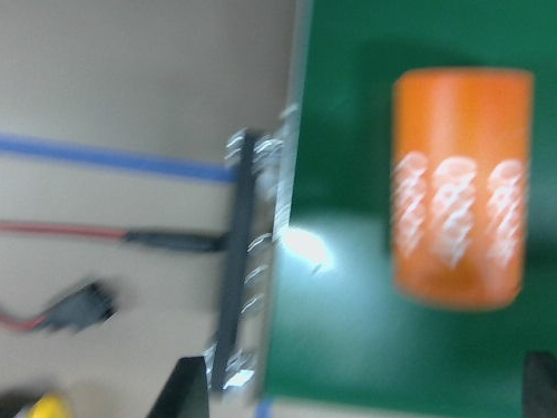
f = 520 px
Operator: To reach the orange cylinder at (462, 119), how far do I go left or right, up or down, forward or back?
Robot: right: 3.8 cm; up: 7.6 cm; forward: 3.0 cm
